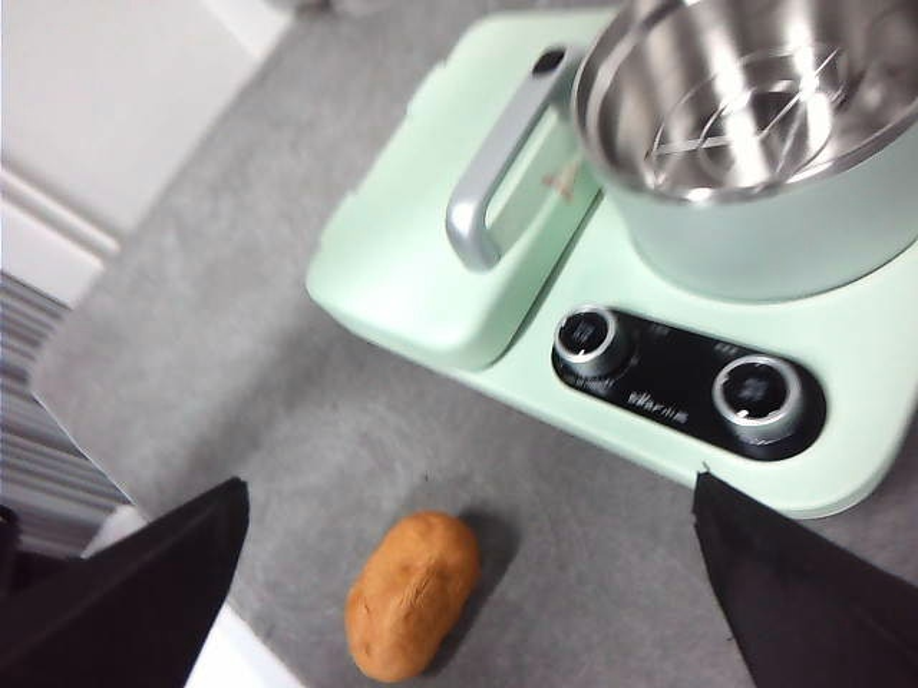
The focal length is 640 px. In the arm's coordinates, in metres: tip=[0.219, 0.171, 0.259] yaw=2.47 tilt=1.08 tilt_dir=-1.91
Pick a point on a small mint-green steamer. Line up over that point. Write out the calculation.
Small mint-green steamer: at (390, 278)
Spot straight below the gripper: (743, 672)
Offset right in the picture ≈ -0.135 m
Offset up in the picture ≈ 0.212 m
Picture right, in the arm's axes = (cos(yaw), sin(yaw)) = (cos(2.47), sin(2.47)) = (-0.783, 0.622)
Picture up, in the arm's axes = (-sin(yaw), cos(yaw)) = (-0.622, -0.783)
Move = offset right * picture right + offset up * picture up = -0.135 * (-0.783, 0.622) + 0.212 * (-0.622, -0.783) = (-0.026, -0.250) m
Target = tip + move = (0.219, 0.171) + (-0.026, -0.250) = (0.193, -0.079) m
Distance to move = sqrt((-0.026)^2 + (-0.250)^2) = 0.251 m
Lined up before moving (within 0.02 m)? 0.251 >= 0.02, so no
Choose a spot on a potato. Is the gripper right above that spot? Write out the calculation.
Potato: at (406, 598)
Spot straight below the gripper: (743, 672)
Offset right in the picture ≈ -0.147 m
Offset up in the picture ≈ 0.038 m
Picture right, in the arm's axes = (cos(yaw), sin(yaw)) = (cos(2.47), sin(2.47)) = (-0.783, 0.622)
Picture up, in the arm's axes = (-sin(yaw), cos(yaw)) = (-0.622, -0.783)
Move = offset right * picture right + offset up * picture up = -0.147 * (-0.783, 0.622) + 0.038 * (-0.622, -0.783) = (0.091, -0.121) m
Target = tip + move = (0.219, 0.171) + (0.091, -0.121) = (0.310, 0.050) m
Distance to move = sqrt(0.091^2 + (-0.121)^2) = 0.151 m
Lined up (within 0.02 m)? 0.151 >= 0.02, so no
